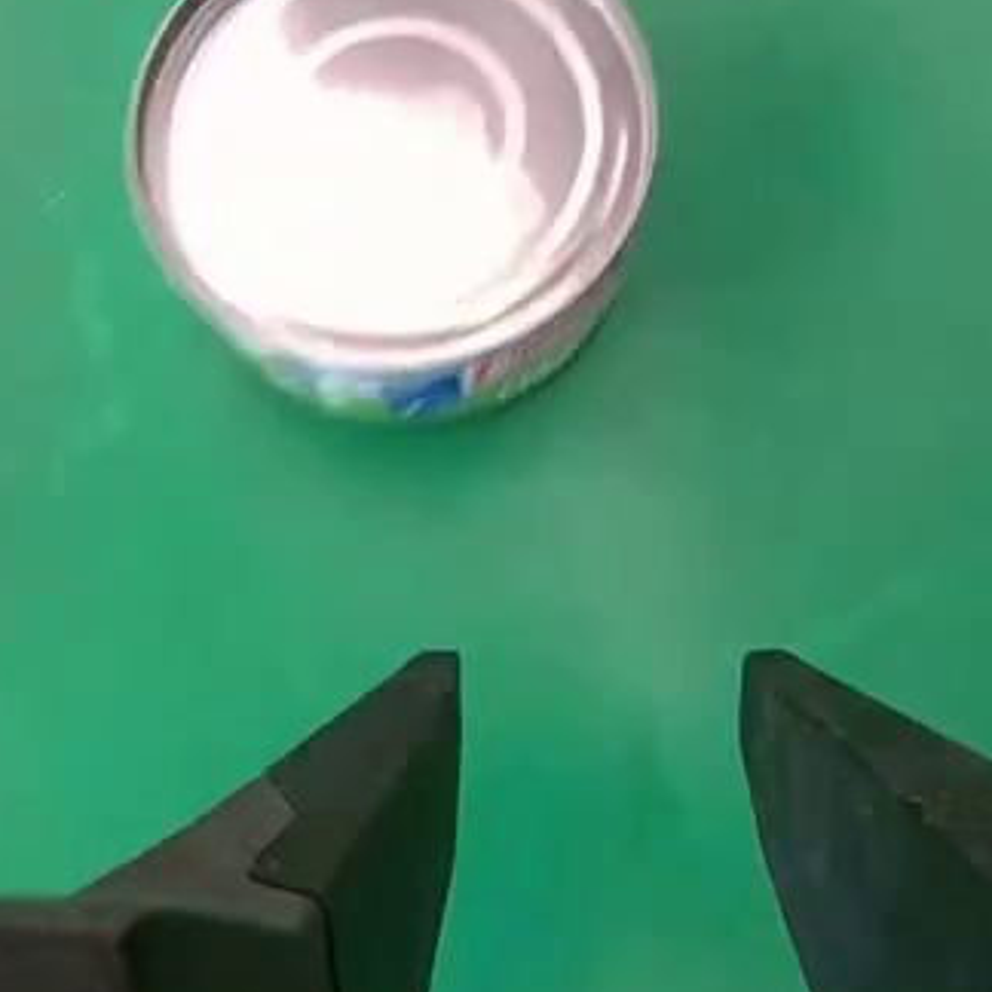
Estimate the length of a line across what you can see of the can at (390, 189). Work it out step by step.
True size: about 7.8 cm
Edges: (133, 189), (647, 189)
Size in pixels = 647 - 133 = 514 px
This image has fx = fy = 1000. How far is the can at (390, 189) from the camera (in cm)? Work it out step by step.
Distance from the camera = focal length * true size / size in pixels = 1000 * 7.8 / 514 = 15.2 cm
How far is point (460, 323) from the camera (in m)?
0.146
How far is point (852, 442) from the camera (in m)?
0.180
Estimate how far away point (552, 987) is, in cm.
16.4
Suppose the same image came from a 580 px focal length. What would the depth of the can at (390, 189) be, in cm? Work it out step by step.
Distance from the camera = focal length * true size / size in pixels = 580 * 7.8 / 514 = 8.8 cm
